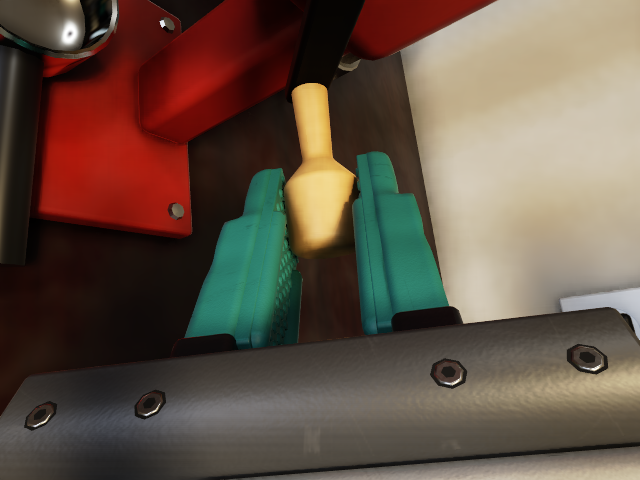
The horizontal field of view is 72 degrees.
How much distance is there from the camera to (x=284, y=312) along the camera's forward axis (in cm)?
11.8

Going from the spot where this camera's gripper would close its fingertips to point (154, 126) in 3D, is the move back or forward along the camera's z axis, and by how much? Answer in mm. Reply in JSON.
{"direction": "forward", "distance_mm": 71}

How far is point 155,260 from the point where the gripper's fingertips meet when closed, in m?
0.123

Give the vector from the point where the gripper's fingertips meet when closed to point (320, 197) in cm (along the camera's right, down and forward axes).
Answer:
(-0.2, 0.3, -2.6)

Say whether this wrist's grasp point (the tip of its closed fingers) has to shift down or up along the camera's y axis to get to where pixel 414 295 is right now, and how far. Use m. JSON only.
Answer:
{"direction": "down", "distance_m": 0.026}

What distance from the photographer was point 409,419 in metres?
0.056

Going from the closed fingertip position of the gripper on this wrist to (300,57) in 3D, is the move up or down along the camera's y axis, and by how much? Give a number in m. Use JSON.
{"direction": "up", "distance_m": 0.039}

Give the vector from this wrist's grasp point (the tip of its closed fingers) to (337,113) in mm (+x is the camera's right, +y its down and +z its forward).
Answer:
(15, -112, 289)

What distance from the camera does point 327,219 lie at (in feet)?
0.411

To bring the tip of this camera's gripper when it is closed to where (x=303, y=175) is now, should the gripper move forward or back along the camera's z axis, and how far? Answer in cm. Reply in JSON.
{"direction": "back", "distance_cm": 2.3}

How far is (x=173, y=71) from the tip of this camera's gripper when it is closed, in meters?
0.114

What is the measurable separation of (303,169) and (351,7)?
1.78 inches

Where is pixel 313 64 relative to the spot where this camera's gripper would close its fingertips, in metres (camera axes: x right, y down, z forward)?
(-0.004, -0.038, -0.020)

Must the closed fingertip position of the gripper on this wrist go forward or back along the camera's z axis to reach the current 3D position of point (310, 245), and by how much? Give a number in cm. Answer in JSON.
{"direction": "back", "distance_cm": 2.6}

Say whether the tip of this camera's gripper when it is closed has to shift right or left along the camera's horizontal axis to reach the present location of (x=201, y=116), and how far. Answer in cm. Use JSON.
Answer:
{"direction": "left", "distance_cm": 6.1}

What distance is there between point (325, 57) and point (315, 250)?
0.187ft

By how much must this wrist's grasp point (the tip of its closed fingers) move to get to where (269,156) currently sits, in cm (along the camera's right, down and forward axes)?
(-4.0, -4.8, 18.2)

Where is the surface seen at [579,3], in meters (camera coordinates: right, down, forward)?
(0.308, -0.280, 0.522)

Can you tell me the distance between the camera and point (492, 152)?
562 millimetres
